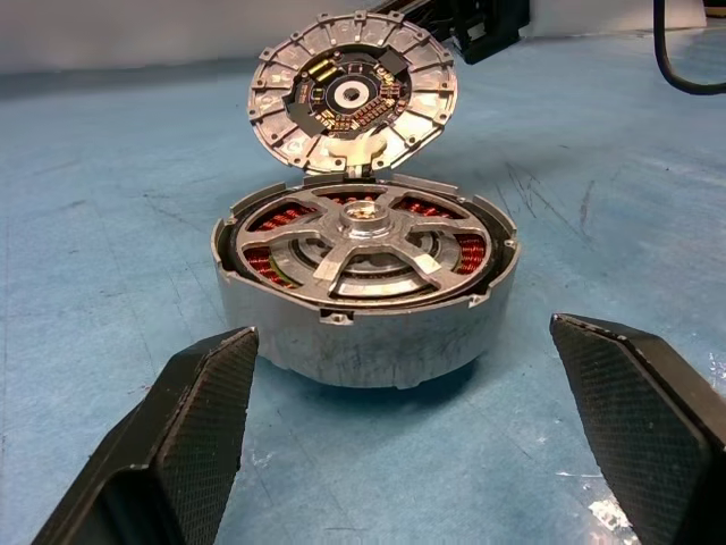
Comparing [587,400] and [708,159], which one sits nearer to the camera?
[587,400]

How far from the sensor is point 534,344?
0.15m

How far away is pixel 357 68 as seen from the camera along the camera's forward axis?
8.12 inches

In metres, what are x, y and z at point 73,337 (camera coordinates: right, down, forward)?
(-0.097, 0.022, 0.149)

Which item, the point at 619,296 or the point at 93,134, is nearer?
the point at 619,296

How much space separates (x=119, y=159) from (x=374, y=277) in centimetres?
22.8

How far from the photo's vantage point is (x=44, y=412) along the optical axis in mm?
125

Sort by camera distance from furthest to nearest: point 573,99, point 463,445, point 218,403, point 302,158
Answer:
point 573,99, point 302,158, point 463,445, point 218,403

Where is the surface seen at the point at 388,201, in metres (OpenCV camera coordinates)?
(0.010, -0.027, 0.169)

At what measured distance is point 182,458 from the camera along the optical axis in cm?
6.7

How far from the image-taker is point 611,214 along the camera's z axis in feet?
0.75

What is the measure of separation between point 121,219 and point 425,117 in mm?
152

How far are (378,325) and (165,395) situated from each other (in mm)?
56

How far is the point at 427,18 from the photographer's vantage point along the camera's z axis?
0.22 m

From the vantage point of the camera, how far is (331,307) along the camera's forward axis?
11.9cm

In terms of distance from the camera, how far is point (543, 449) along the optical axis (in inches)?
4.71

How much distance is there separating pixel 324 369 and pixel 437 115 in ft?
0.41

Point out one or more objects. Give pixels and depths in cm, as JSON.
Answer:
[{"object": "lid", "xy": [354, 95], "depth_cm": 20.2}, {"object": "grey motor housing", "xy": [363, 329], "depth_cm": 11.5}, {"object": "spoked rotor", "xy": [365, 241], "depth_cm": 14.3}]
